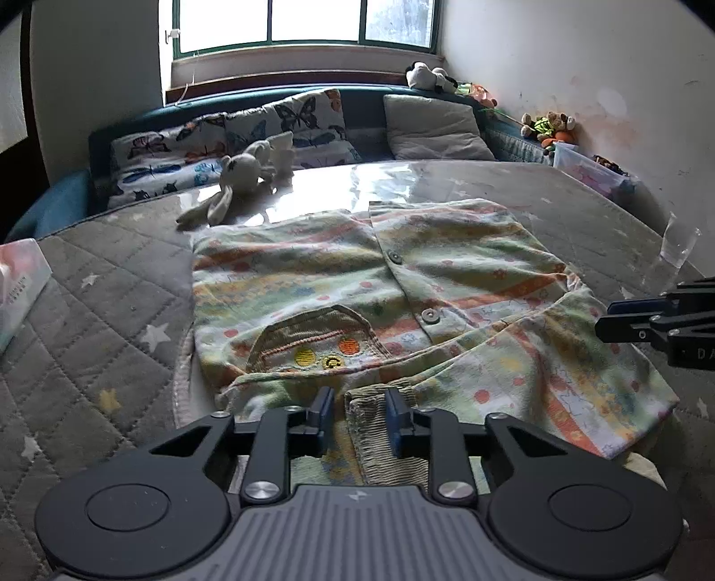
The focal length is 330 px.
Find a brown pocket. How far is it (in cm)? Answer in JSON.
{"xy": [313, 340], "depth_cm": 21.0}
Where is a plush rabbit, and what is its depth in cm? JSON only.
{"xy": [241, 179], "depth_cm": 36.7}
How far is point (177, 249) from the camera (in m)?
0.292
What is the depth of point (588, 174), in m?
1.196
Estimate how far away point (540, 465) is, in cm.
6.2
